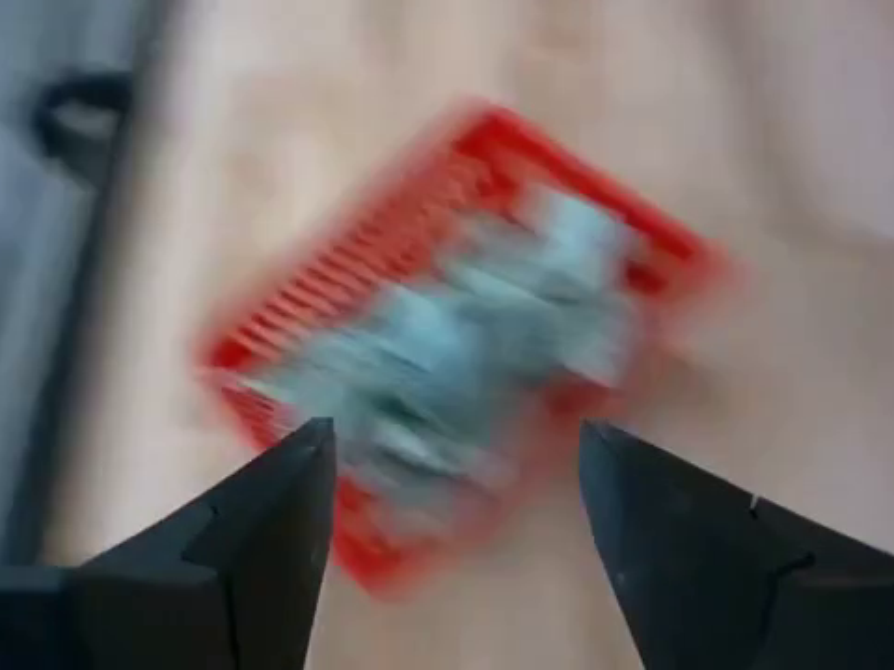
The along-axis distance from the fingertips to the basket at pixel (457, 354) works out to 80 mm.
